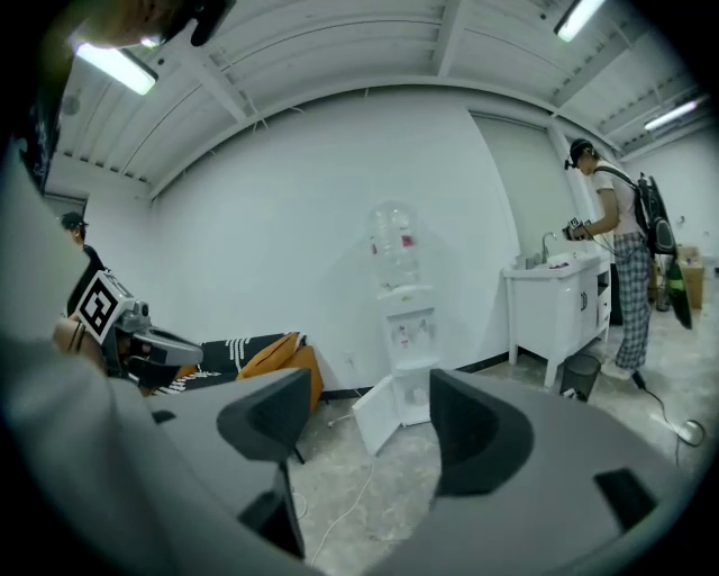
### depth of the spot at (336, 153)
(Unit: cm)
Approximately 117.5 centimetres

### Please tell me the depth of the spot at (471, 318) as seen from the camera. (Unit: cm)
Approximately 116.5 centimetres

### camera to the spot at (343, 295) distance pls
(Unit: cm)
Approximately 122.7 centimetres

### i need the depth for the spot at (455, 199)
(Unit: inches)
Approximately 44.4 inches

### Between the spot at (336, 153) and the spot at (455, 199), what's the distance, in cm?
Approximately 102.3 centimetres

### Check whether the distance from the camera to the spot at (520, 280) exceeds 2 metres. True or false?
False

